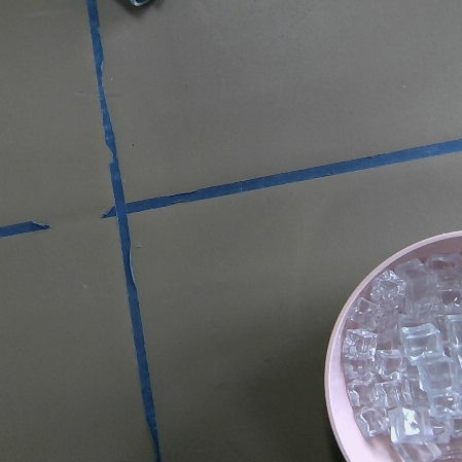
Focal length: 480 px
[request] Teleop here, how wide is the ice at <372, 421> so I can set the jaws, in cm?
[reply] Best guess: 2.3 cm.
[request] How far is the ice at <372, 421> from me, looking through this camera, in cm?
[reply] I'd estimate 35.5 cm.
